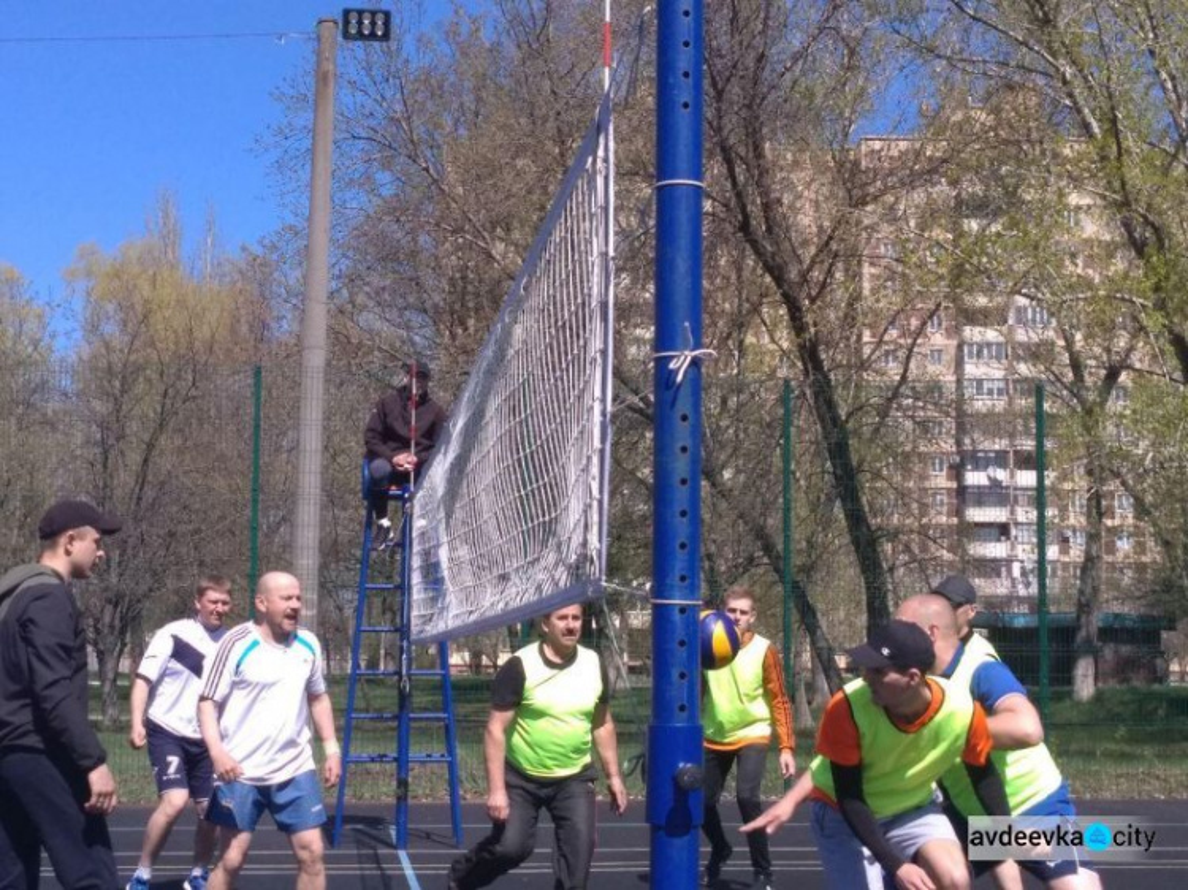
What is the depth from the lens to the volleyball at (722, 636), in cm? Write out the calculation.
Edges: (718, 609), (718, 669)
True size across the line of sight ≈ 27.3 cm
Apparent size = 669 − 609 = 60 px
Focal length ≈ 1580 px
Depth = focal length × true size / apparent size = 1580 × 27.3 / 60 = 718.9 cm
